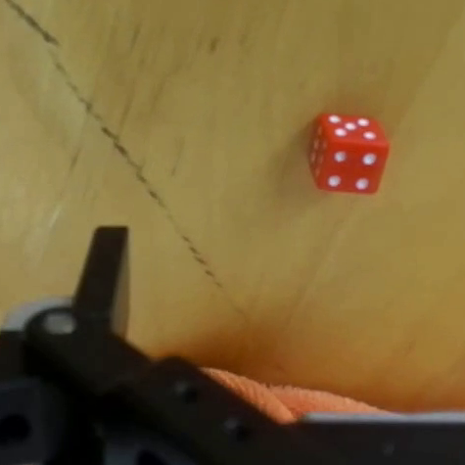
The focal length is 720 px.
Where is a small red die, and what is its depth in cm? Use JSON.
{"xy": [348, 155], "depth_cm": 17.9}
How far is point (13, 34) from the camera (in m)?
0.176
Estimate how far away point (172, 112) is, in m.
0.188
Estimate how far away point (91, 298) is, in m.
0.125
